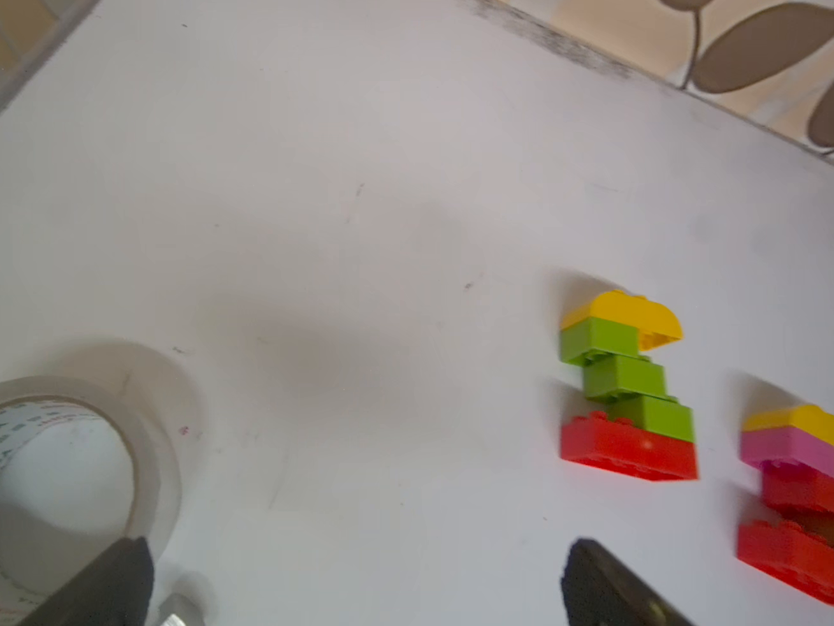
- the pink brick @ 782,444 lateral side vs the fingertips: right
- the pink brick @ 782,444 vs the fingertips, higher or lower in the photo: higher
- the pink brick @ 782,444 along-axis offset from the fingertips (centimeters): 13.8
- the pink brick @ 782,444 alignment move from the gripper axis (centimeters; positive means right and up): [26.0, -9.3]
